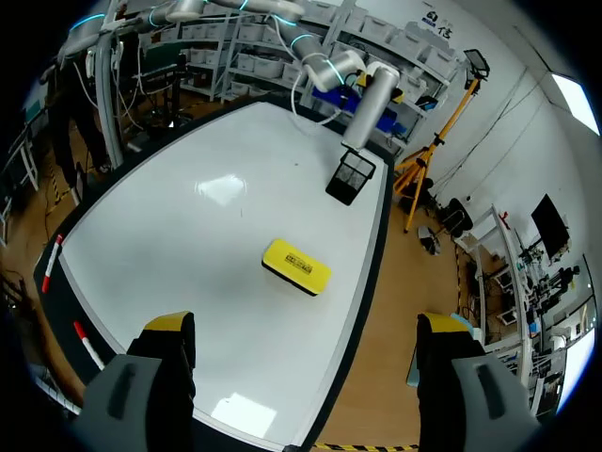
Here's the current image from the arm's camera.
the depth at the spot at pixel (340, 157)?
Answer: That's 0.60 metres.
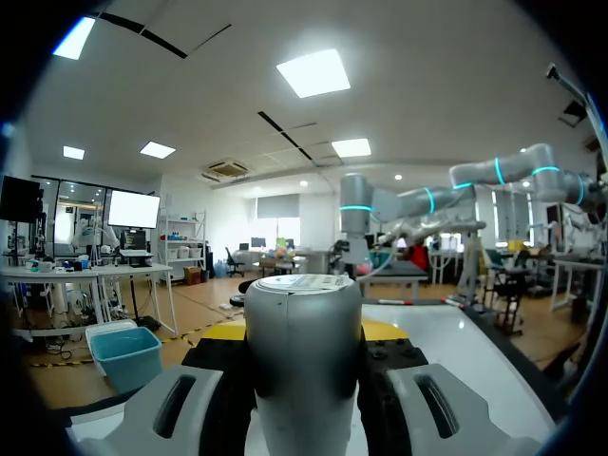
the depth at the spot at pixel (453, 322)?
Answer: That's 0.45 metres.
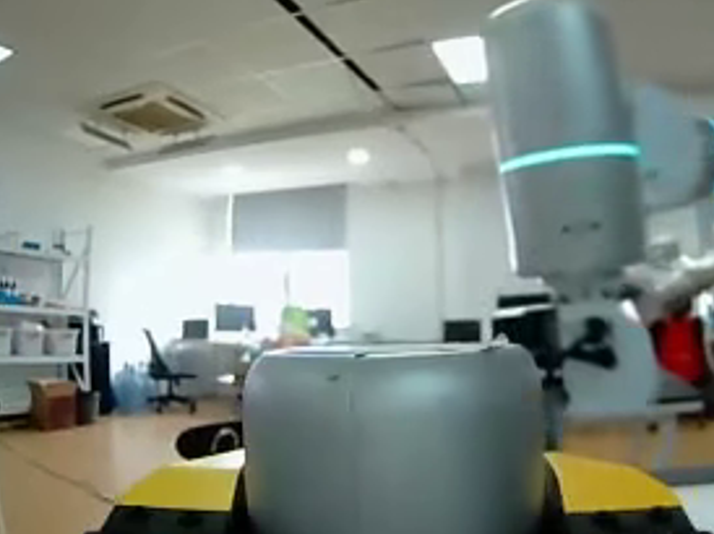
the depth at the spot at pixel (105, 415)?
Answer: That's 4.59 metres.
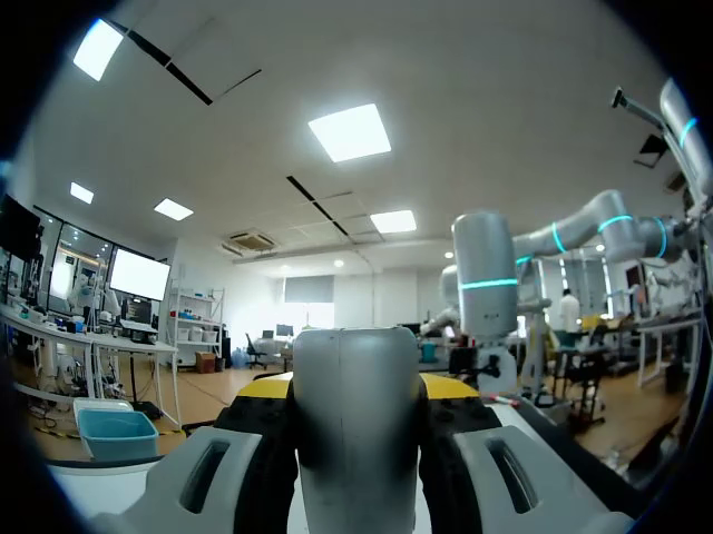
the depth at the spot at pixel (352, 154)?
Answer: That's 2.04 metres.
